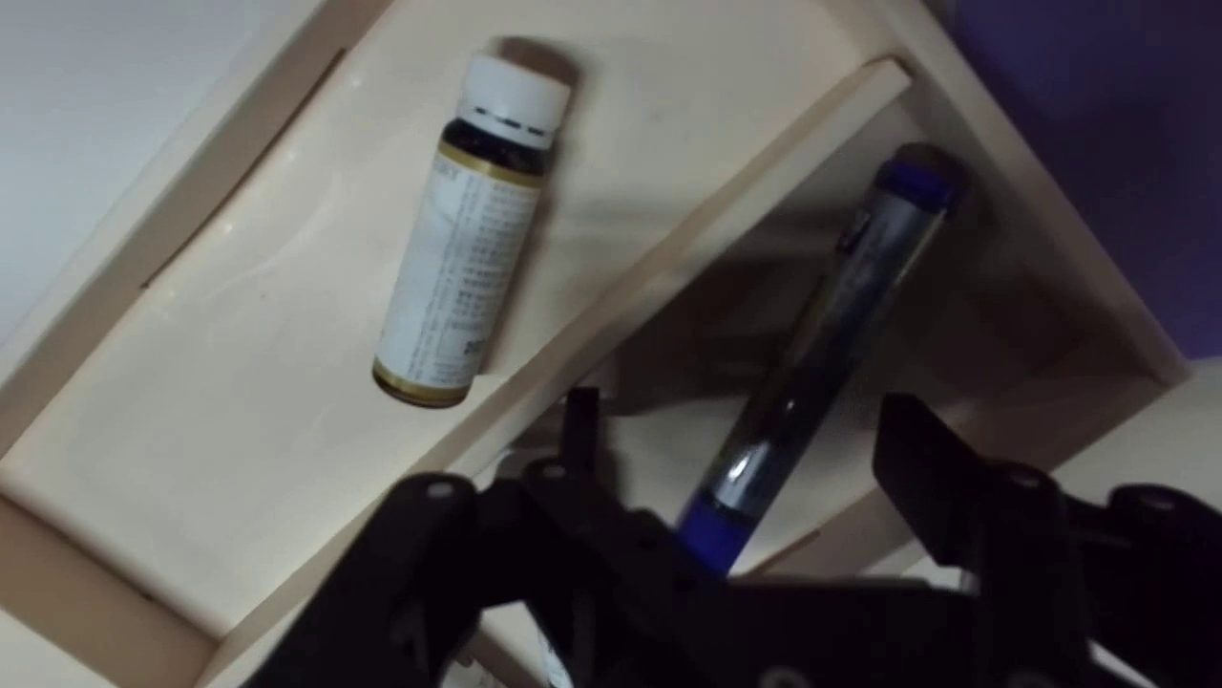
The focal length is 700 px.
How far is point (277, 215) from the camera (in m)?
0.168
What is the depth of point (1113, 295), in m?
0.159
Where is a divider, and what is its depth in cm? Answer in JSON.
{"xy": [659, 259], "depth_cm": 16.5}
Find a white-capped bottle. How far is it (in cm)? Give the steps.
Pixel: (457, 238)
Edge pixels: (418, 404), (522, 65)
Apparent size = √((522 − 418)² + (404 − 65)²) = 355 px
Physical size ≈ 7.8 cm
Distance = focal length × physical size / apparent size = 700 × 7.8 / 355 = 15.4 cm
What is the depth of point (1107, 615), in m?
0.116
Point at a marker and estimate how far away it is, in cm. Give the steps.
Pixel: (811, 353)
Edge pixels: (793, 338), (851, 374)
Apparent size = √((851 − 793)² + (374 − 338)²) = 68 px
Physical size ≈ 1.6 cm
Distance = focal length × physical size / apparent size = 700 × 1.6 / 68 = 16.5 cm
